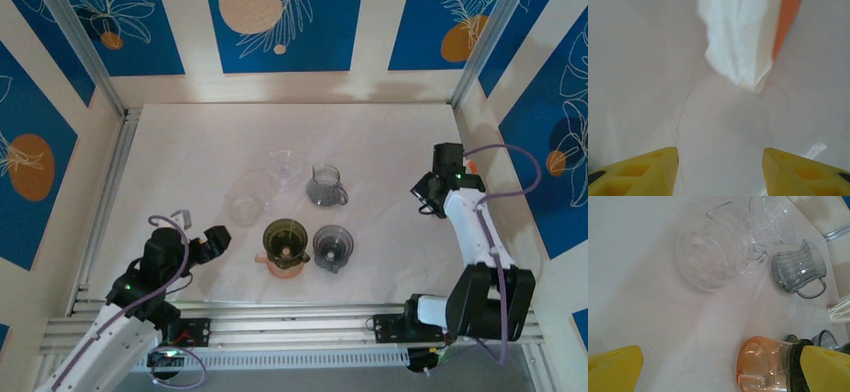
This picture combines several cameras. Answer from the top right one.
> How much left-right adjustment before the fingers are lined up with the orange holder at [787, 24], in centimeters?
I'd say 8.3 centimeters right.
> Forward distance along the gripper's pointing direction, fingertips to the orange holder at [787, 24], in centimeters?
14.8 centimeters in the pointing direction.
